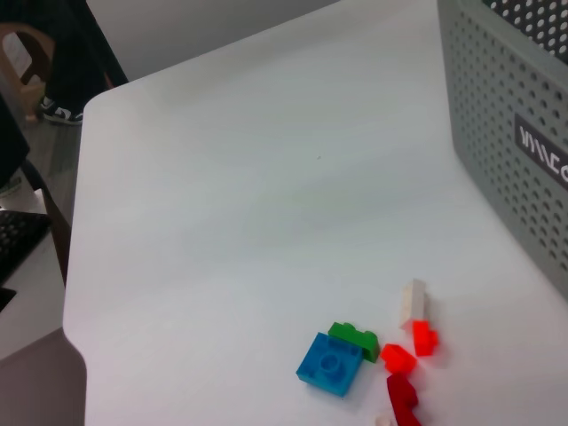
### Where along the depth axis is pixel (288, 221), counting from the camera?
Pixel (288, 221) sits about 45.2 centimetres away.

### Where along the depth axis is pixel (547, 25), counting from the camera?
Pixel (547, 25) sits about 43.3 centimetres away.

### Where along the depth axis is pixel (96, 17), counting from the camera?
Pixel (96, 17) sits about 76.6 centimetres away.

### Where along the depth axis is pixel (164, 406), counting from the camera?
Pixel (164, 406) sits about 36.1 centimetres away.

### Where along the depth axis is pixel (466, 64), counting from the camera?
Pixel (466, 64) sits about 34.2 centimetres away.

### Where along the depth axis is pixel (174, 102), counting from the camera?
Pixel (174, 102) sits about 65.4 centimetres away.

